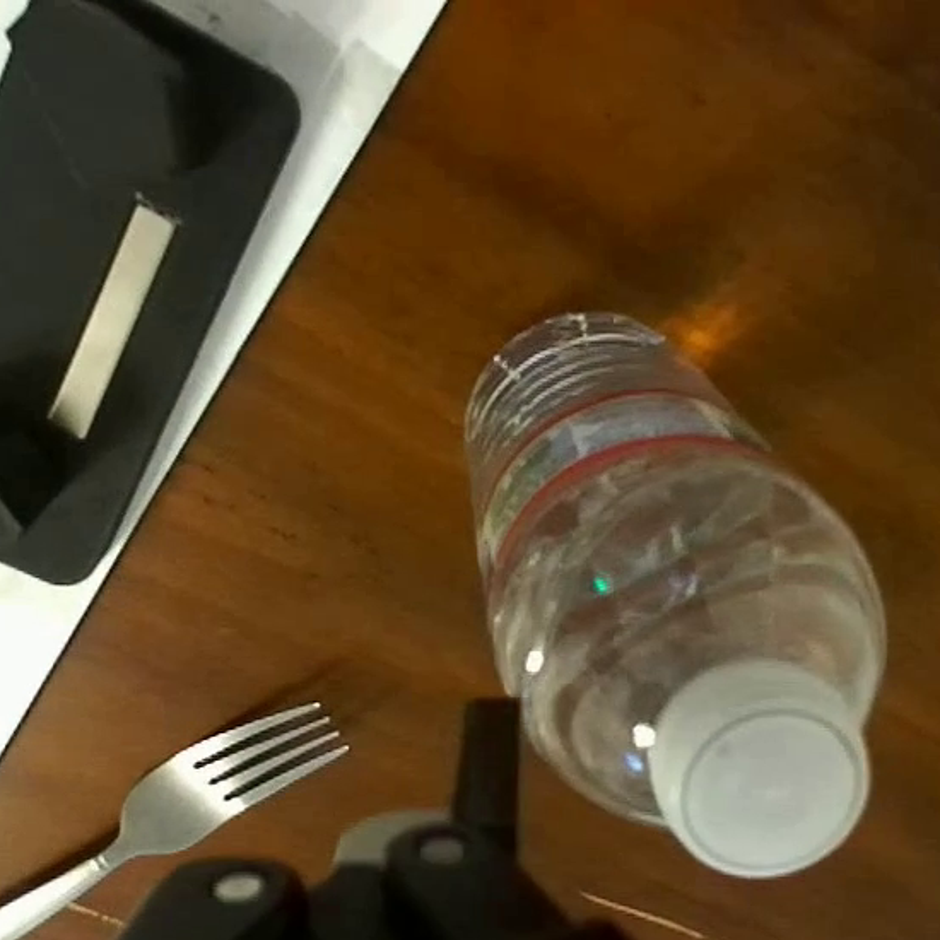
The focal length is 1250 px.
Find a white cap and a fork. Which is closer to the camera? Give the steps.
White cap: pixel (756, 732), depth ≈ 16.1 cm
Fork: pixel (277, 749), depth ≈ 36.5 cm
Depths: 16.1 < 36.5
Closer: white cap
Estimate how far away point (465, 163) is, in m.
0.308
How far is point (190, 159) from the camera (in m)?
0.261
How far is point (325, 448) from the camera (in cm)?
33.3
